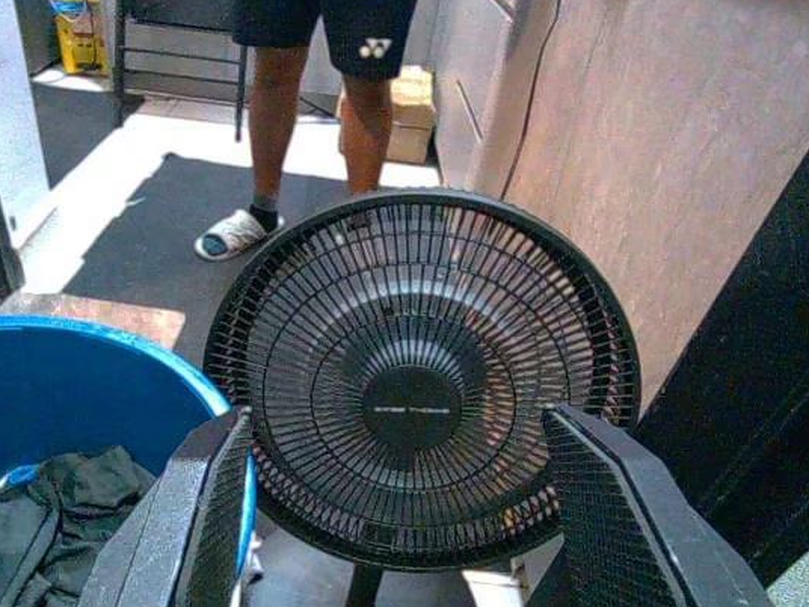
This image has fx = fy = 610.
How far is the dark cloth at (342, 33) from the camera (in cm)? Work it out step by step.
Actual span ~ 34.3 cm
Edges: (234, 33), (408, 33)
Apparent span = 408 - 234 = 174 px
Distance from the camera = focal length * actual span / apparent span = 610 * 34.3 / 174 = 120.2 cm
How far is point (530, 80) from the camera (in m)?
1.064
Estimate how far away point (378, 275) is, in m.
0.459
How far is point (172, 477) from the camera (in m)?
0.085
